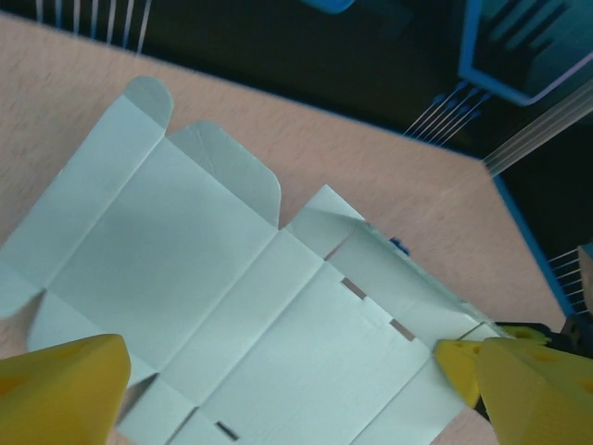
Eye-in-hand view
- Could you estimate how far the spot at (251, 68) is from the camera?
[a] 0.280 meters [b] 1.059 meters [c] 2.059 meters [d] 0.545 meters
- [d] 0.545 meters
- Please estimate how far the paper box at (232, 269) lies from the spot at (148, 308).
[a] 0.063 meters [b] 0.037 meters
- [a] 0.063 meters
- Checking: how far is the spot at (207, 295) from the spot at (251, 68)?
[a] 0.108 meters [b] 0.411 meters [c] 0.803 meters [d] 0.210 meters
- [b] 0.411 meters
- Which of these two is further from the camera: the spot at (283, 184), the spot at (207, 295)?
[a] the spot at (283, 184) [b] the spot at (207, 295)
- [a] the spot at (283, 184)
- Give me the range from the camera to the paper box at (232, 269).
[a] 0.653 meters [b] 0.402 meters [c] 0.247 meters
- [c] 0.247 meters
